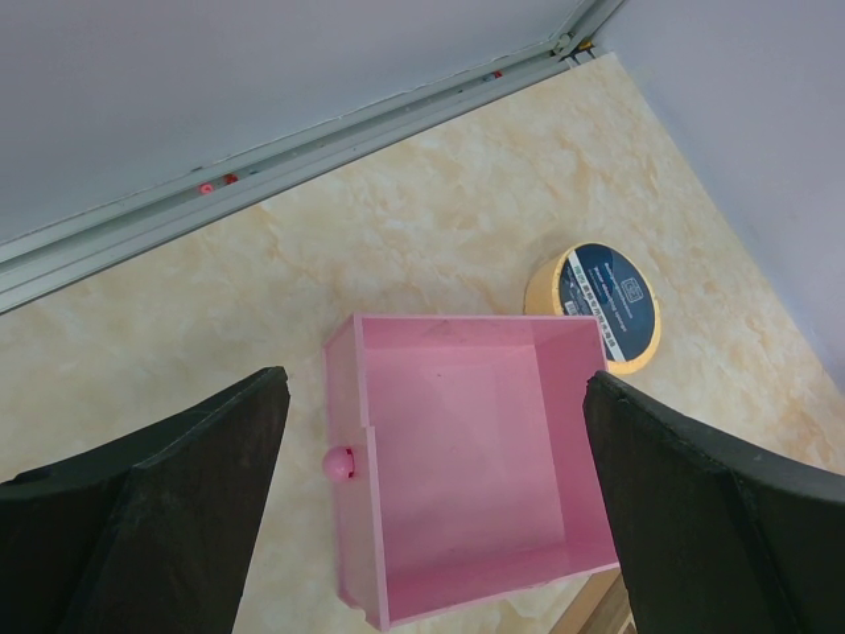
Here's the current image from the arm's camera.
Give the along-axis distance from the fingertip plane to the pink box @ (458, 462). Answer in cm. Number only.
6.5
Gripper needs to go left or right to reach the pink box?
right
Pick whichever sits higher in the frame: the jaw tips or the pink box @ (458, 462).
the jaw tips
